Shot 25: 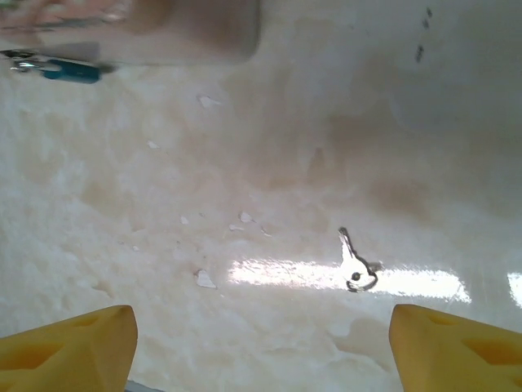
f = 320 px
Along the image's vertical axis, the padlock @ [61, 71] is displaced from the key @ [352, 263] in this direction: up.
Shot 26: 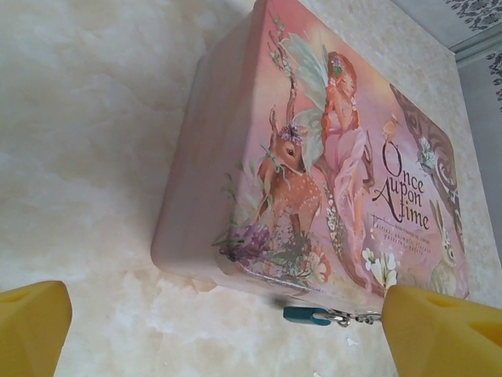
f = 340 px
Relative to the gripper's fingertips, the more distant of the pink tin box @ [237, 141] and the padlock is the padlock.
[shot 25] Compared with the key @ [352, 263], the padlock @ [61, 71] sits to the left in the photo.
